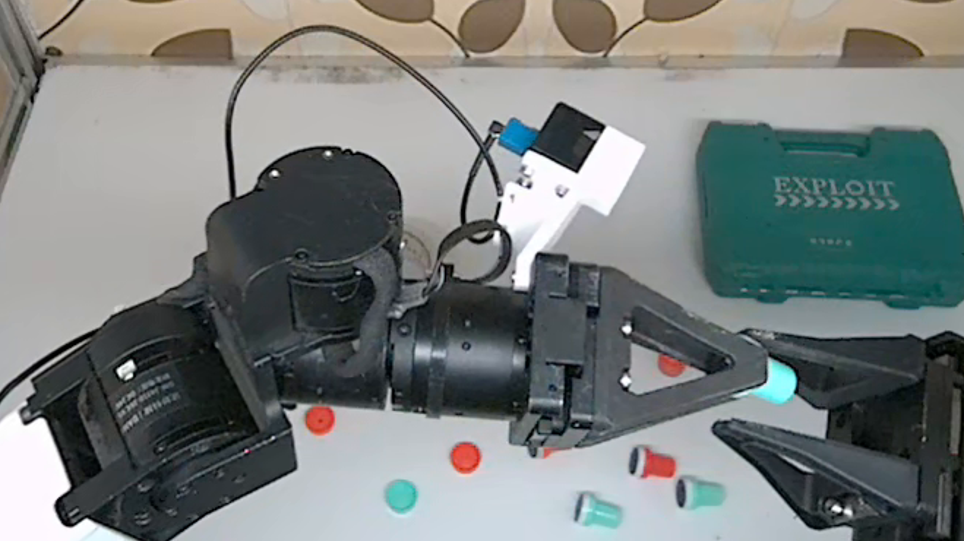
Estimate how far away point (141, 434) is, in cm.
40.2
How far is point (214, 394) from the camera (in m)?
0.416
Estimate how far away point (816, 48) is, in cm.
124.5
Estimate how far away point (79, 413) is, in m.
0.427
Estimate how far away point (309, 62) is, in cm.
124.4
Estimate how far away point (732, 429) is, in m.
0.455
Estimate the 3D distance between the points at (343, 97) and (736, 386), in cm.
83.1
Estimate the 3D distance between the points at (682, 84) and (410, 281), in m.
0.837
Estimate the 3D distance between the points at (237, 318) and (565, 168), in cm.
15.9
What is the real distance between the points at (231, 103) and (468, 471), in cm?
56.3
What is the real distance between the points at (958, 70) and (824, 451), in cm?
90.6
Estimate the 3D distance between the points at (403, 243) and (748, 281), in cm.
67.2
